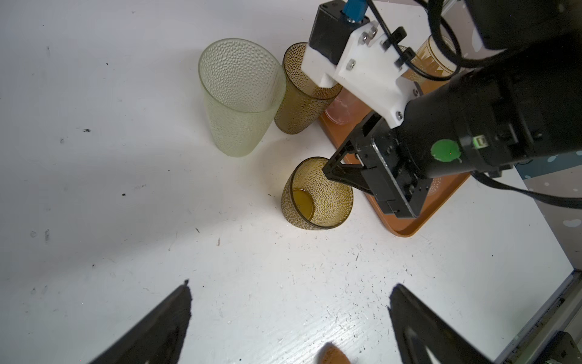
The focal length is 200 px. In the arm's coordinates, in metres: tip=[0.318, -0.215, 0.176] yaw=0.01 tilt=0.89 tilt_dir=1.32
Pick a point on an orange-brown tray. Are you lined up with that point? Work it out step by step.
Orange-brown tray: pixel (441, 196)
Where the gripper would land, going straight down: (244, 277)
Error right in the image ≈ 0.345 m
Error up in the image ≈ 0.120 m
Image right, in the arm's axes = (cos(yaw), sin(yaw)) = (cos(0.01), sin(0.01)) = (1.000, 0.010)
Image up, in the arm's axes = (-sin(yaw), cos(yaw)) = (-0.010, 1.000)
Move = error right × image right + error up × image up = 0.345 × (1.000, 0.010) + 0.120 × (-0.010, 1.000) = (0.344, 0.123) m
New position = tip + move = (0.318, -0.215) + (0.344, 0.123) = (0.662, -0.092) m
Length of the move = √(0.344² + 0.123²) = 0.365 m
Lined up (within 0.02 m)? 0.365 ≥ 0.02, so no
